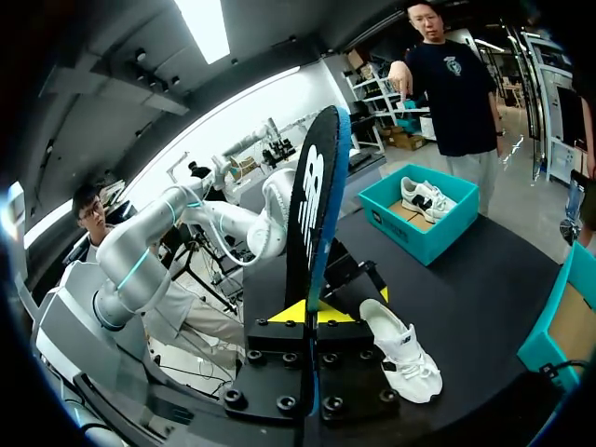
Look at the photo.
**Please tell me the depth of the shoe at 400,348 as seen from the camera. Measure in cm. Round it.**
28cm

**Please tell me the depth of the spot at pixel 366,100 as seen from the camera. Measure in cm. Round it.**
383cm

**Please tell me the depth of the spot at pixel 266,167 as seen from the camera. Measure in cm. Round it.**
417cm

**Please tell me the depth of the spot at pixel 412,371 as seen from the camera. Measure in cm. Round it.**
26cm

**Please tell me the depth of the spot at pixel 453,345 as seen from the camera. Measure in cm. Round it.**
31cm

**Please tell me the depth of the spot at pixel 399,165 as seen from the camera. Measure in cm. Round it.**
282cm

**If you measured straight from the shoe at 400,348 to the spot at pixel 412,371 with a ruler, what would you get? Measure in cm. Round it.**
6cm

**The spot at pixel 436,331 and the spot at pixel 366,100: distance? Measure in cm. Round it.**
492cm

